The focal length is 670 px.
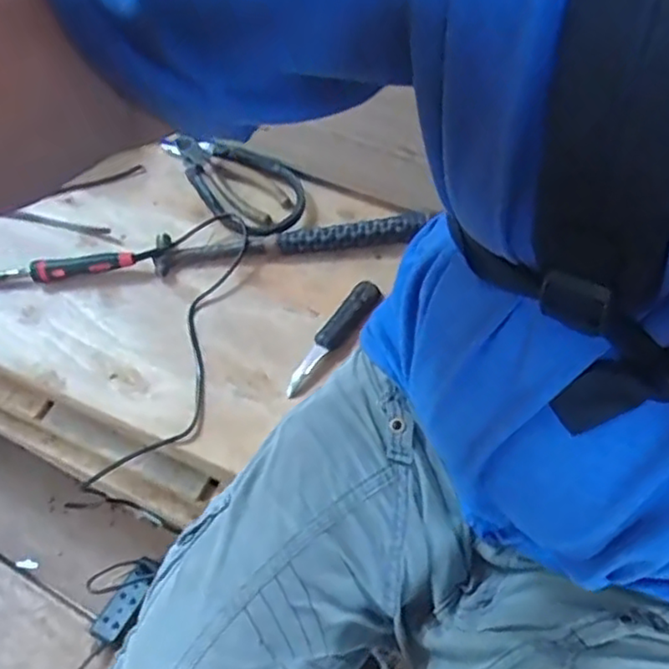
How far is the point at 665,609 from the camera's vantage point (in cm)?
39.6

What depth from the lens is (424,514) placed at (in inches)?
18.20

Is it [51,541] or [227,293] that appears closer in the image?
[227,293]

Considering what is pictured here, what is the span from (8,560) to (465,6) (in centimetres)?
93.3

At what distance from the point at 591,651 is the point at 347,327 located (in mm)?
370

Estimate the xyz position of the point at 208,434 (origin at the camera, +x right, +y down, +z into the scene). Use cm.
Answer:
(-12.0, 9.6, 63.9)

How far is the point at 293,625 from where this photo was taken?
43.2 cm

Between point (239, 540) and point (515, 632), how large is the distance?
0.616 feet

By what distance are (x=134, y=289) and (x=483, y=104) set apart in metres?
0.546

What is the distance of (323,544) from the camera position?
442 mm

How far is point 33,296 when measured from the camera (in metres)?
0.723

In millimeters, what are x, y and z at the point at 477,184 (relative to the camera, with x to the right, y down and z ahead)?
(61, -64, 286)

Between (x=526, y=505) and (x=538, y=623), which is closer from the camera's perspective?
(x=526, y=505)

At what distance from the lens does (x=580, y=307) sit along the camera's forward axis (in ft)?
0.908

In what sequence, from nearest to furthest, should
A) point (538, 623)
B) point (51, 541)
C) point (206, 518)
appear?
point (538, 623), point (206, 518), point (51, 541)

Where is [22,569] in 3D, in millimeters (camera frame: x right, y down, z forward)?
(-421, 317, 902)

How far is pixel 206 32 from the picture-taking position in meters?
0.239

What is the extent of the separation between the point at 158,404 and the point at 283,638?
301mm

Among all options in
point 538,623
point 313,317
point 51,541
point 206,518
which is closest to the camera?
point 538,623

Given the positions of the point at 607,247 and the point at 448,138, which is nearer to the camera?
the point at 607,247

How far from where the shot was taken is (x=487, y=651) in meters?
0.431

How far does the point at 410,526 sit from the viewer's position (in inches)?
18.10

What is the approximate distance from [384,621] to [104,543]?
563 millimetres
